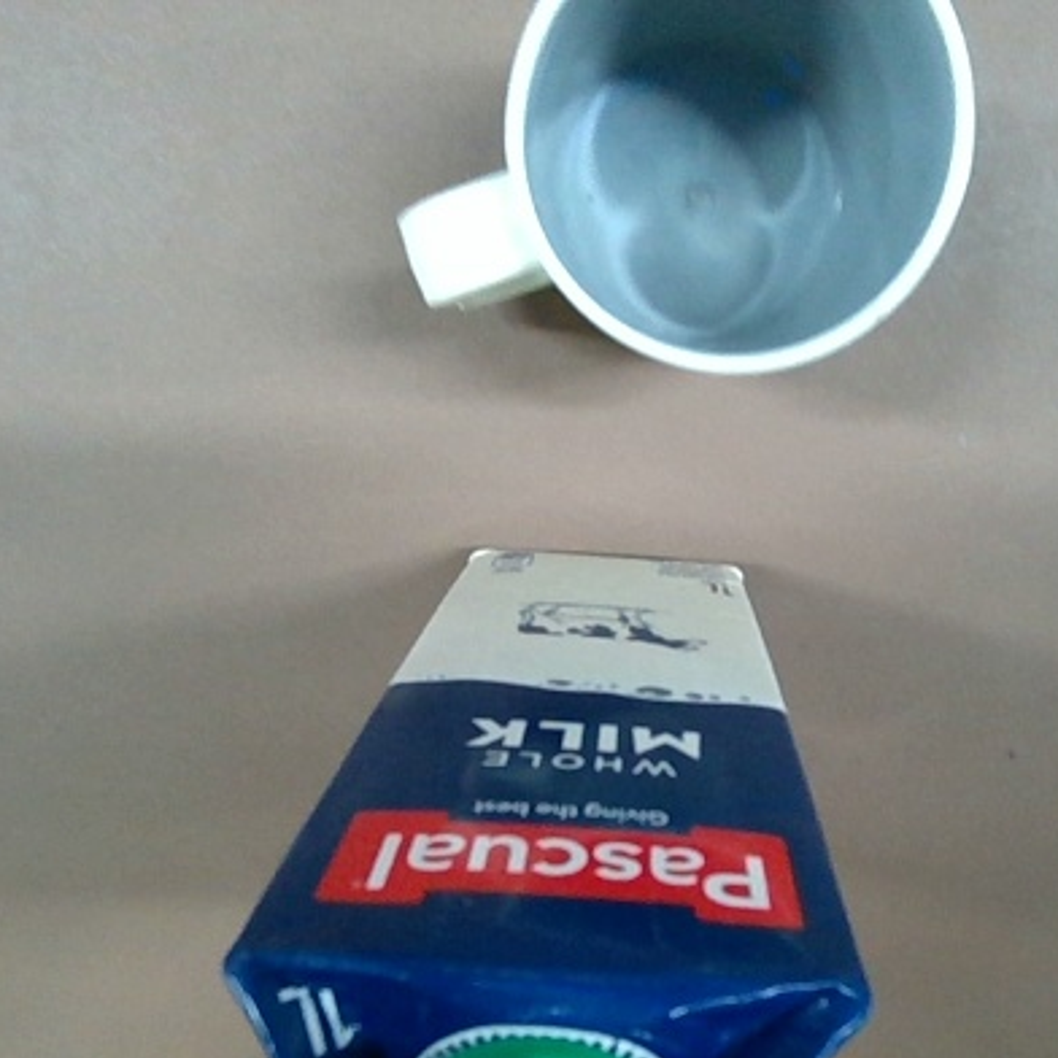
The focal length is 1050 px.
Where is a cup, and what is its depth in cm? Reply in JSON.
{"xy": [738, 174], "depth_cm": 27.1}
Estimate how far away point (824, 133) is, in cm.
26.3
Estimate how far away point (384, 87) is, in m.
0.265
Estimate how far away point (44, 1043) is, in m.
0.355
